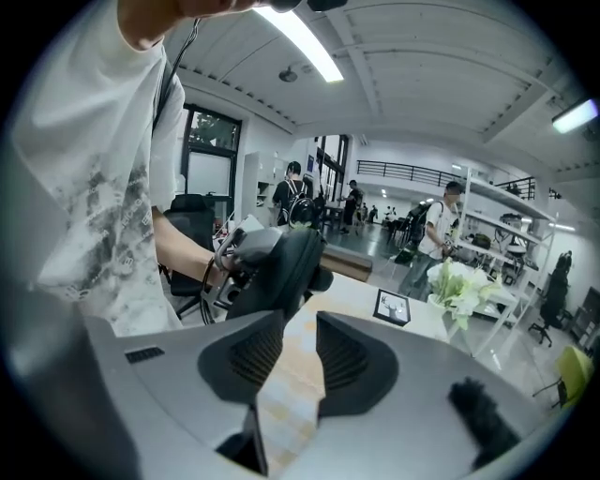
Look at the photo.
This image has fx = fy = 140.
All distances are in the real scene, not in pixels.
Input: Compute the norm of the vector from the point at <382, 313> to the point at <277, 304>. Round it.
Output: Approx. 0.5 m
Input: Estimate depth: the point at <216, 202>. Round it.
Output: Approx. 2.3 m
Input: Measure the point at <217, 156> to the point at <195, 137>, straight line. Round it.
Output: Approx. 0.5 m
